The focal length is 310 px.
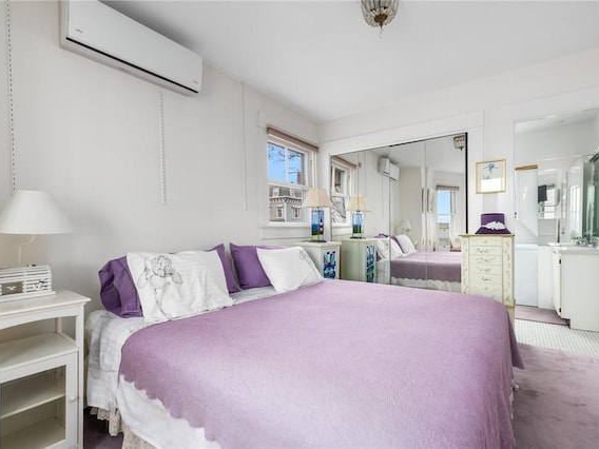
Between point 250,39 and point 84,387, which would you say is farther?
point 250,39

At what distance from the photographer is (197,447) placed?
3.50ft

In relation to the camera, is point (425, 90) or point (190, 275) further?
point (425, 90)

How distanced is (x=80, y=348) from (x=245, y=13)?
2.29m

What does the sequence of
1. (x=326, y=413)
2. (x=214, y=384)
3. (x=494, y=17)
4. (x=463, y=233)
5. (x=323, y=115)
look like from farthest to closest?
(x=323, y=115) → (x=463, y=233) → (x=494, y=17) → (x=214, y=384) → (x=326, y=413)

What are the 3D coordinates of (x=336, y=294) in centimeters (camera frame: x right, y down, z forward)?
(27, 51, 228)

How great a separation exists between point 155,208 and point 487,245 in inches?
116

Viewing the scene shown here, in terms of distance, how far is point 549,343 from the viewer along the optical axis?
3017mm

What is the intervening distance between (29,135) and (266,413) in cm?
203

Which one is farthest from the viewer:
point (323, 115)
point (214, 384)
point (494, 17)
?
point (323, 115)

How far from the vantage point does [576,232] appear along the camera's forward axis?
154 inches

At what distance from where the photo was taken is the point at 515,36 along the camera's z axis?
8.20ft

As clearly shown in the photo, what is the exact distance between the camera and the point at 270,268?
255 centimetres

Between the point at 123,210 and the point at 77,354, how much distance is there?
1042mm

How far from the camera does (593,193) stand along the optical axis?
3.56m

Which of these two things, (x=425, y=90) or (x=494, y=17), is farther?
(x=425, y=90)

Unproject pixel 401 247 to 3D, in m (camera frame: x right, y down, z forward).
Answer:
(1.25, 0.28, 3.83)

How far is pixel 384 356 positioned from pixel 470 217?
2.67 m

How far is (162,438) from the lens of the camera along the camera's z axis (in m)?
1.25

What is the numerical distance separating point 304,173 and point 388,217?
4.14 feet

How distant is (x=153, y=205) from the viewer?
7.90 ft

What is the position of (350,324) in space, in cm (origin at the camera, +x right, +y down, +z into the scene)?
(26, 50, 157)

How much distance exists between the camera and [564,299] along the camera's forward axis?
344 centimetres
